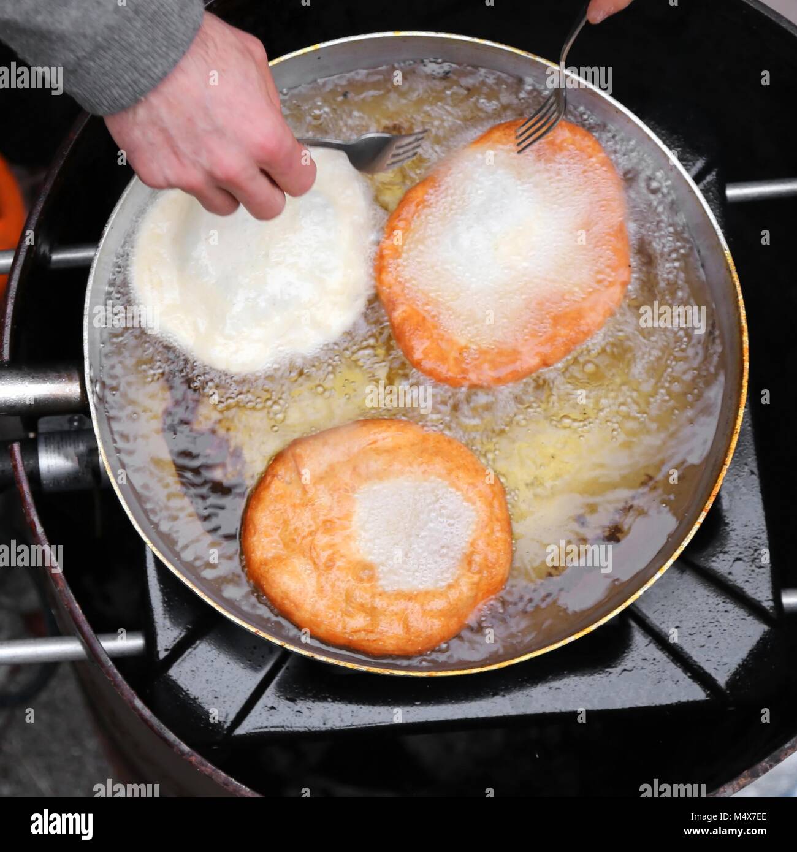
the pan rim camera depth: 734 mm.
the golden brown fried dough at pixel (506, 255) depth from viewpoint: 771 mm.
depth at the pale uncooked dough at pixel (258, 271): 764 mm.
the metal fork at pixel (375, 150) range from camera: 778 mm.
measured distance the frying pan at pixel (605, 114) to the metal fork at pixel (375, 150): 158 mm.
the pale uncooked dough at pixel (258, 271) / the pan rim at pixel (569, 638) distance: 303 mm.
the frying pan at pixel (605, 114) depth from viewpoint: 800 mm.
